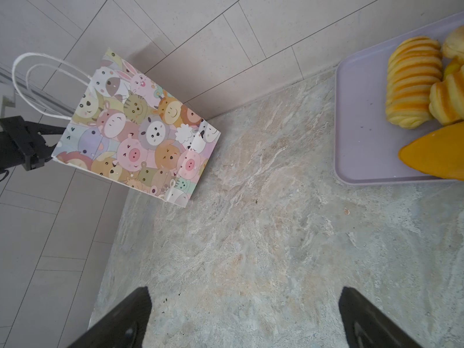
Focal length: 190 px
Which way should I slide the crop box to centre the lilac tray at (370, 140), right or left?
right

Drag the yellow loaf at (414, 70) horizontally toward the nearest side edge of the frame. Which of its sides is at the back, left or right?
left

